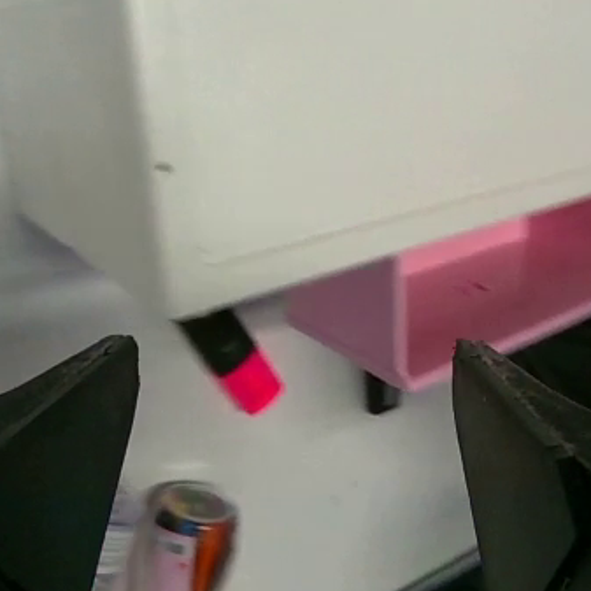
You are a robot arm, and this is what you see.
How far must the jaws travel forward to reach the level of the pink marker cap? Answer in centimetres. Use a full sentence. The gripper's remaining advance to be level with the pink marker cap is 10.5 centimetres.
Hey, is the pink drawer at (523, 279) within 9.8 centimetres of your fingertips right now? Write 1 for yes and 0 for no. 0
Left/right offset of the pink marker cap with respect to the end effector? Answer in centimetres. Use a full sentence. I need to move sideways to line up with the pink marker cap, and the move is 3.5 centimetres left.
